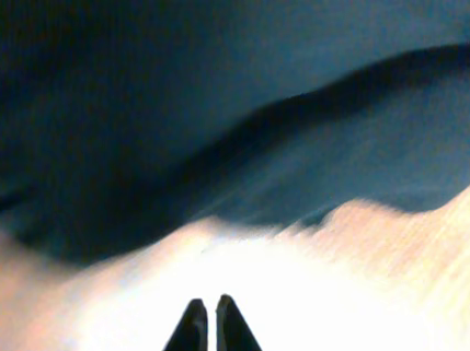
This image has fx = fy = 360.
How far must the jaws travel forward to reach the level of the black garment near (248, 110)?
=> about 89 mm
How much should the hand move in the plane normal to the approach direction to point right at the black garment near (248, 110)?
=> right: 17 mm, then up: 39 mm
